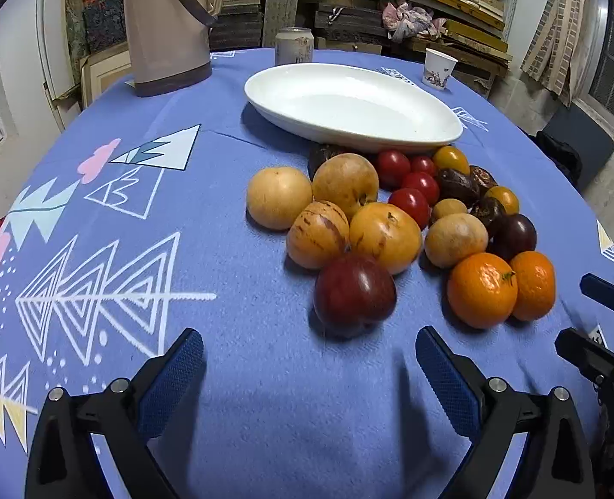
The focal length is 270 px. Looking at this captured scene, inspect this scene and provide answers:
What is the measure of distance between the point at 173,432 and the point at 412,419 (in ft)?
0.389

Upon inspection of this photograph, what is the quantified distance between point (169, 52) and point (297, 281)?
0.437 meters

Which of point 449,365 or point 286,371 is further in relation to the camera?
point 286,371

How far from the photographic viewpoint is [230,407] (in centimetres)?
10.6

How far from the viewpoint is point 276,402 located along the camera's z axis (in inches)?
4.30

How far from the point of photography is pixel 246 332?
131 mm

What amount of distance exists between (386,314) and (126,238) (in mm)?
179

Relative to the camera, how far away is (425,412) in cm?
10.6

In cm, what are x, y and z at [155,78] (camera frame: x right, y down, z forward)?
(-26.0, -29.5, 32.8)

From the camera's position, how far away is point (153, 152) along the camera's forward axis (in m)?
0.230

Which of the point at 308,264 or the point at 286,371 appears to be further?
the point at 308,264

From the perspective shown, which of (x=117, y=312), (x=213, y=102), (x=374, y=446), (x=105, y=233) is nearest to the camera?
(x=374, y=446)

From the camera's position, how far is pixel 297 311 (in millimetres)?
140

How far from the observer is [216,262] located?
0.155m

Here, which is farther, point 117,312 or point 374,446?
point 117,312

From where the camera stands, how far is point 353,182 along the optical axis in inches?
6.02

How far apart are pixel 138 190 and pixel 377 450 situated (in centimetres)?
25.2

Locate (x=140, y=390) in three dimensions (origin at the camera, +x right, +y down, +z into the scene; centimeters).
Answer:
(-5.3, 4.4, 6.2)

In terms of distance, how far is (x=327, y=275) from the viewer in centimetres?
12.0

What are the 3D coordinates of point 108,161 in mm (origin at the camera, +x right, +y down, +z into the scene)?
(-222, -100, 223)

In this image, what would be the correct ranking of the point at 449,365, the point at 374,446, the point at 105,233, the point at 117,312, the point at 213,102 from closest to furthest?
the point at 449,365, the point at 374,446, the point at 117,312, the point at 105,233, the point at 213,102

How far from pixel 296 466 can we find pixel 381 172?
20.3 cm

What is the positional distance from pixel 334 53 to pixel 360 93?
13.20 inches
